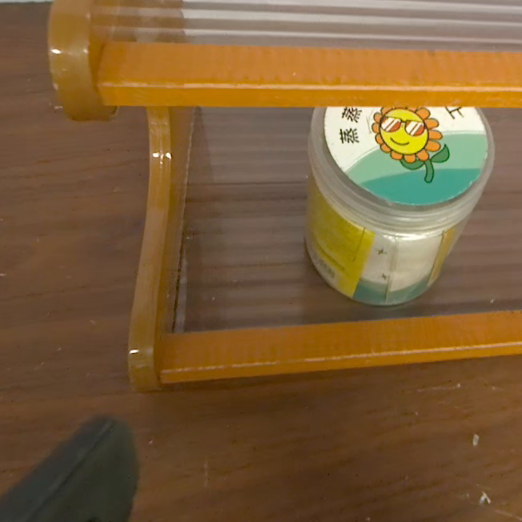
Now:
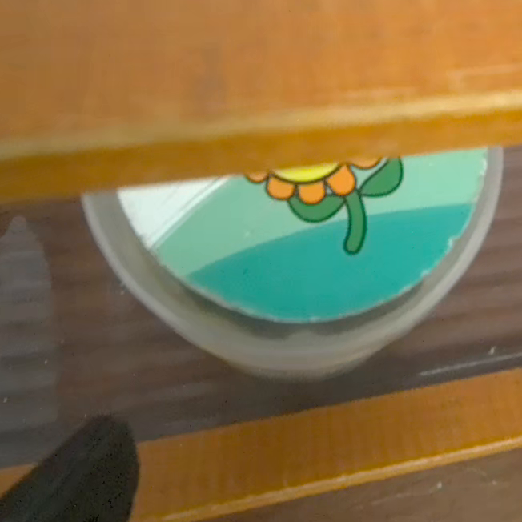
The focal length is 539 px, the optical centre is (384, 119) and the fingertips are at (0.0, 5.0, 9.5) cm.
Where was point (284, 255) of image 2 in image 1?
[398, 180]
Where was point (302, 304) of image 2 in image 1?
[406, 198]
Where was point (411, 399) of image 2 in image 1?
[443, 319]
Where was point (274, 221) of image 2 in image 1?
[393, 167]
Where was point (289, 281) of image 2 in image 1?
[401, 190]
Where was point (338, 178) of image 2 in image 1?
[421, 154]
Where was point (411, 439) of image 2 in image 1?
[443, 338]
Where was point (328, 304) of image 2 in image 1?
[417, 199]
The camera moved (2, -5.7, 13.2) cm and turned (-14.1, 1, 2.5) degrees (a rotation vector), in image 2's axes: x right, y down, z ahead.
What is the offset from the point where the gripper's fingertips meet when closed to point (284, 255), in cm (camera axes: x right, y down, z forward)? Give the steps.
In image 1: (398, 180)
Lens distortion: small
With the camera's turn undone = (398, 180) rotated by (14.1, -1, -2.5) degrees = (388, 46)
Disparity in y = 46 - 255 = -209 px
Pixels from centre = 46 - 119 = -73 px
Depth = (focal length · move down - pixels from centre · move ahead) / disparity = (539 · (-5.7) - (-73) · 13.2) / (-209) = (-3072.3 - (-963.6)) / (-209) = -2108.7 / (-209) = 10.1 cm
Right of the camera ≈ -1.9 cm
Down from the camera ≈ 2.4 cm
From the fingertips = (right, down, depth) - fingertips = (-1.9, 2.4, 10.1) - (0.0, 5.0, 9.5) = (-1.9, -2.6, 0.6) cm
Between the fingers? no
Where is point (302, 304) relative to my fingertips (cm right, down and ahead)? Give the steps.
In image 1: (406, 198)
Lens distortion: small
With the camera's turn undone = (406, 198) rotated by (14.1, -1, -2.5) degrees = (397, 64)
Disparity in y = 64 - 304 = -240 px
Pixels from centre = 64 - 119 = -55 px
Depth = (focal length · move down - pixels from centre · move ahead) / disparity = (539 · (-5.7) - (-55) · 13.2) / (-240) = (-3072.3 - (-726)) / (-240) = -2346.3 / (-240) = 9.8 cm
Right of the camera ≈ -1.5 cm
Down from the camera ≈ 3.1 cm
From the fingertips = (right, down, depth) - fingertips = (-1.5, 3.1, 9.8) - (0.0, 5.0, 9.5) = (-1.5, -1.9, 0.3) cm
Between the fingers? maybe
